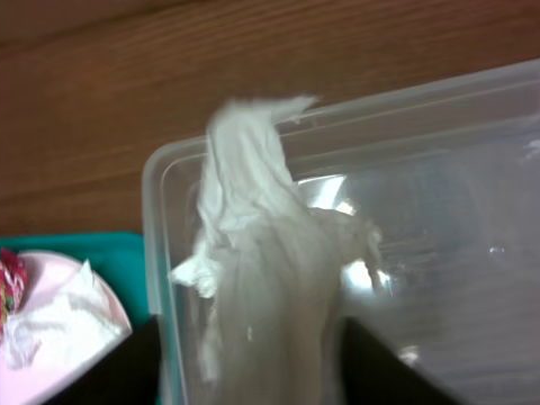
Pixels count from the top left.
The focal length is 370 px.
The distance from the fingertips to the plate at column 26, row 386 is twelve inches.
